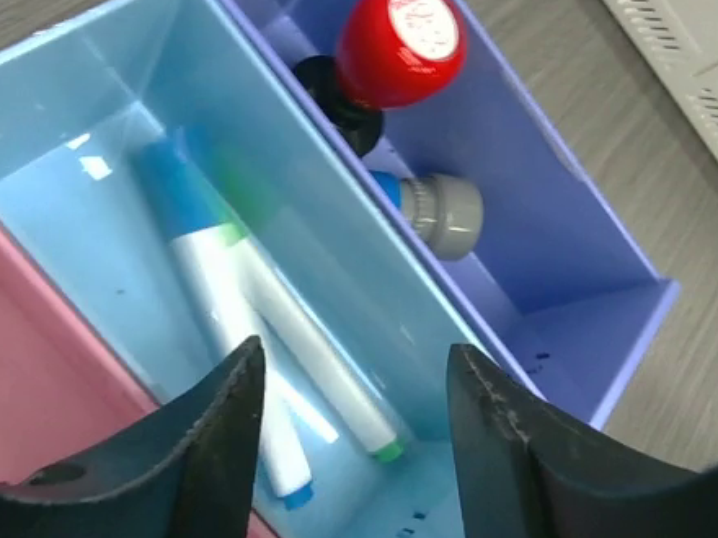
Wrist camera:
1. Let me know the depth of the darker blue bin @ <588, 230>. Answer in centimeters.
22.3 cm
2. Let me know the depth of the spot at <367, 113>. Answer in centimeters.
20.8 cm
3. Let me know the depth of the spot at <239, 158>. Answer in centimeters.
19.8 cm
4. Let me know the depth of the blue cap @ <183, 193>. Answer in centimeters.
20.6 cm
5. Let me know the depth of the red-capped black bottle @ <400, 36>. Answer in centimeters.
17.6 cm
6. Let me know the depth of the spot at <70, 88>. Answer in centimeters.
17.1 cm
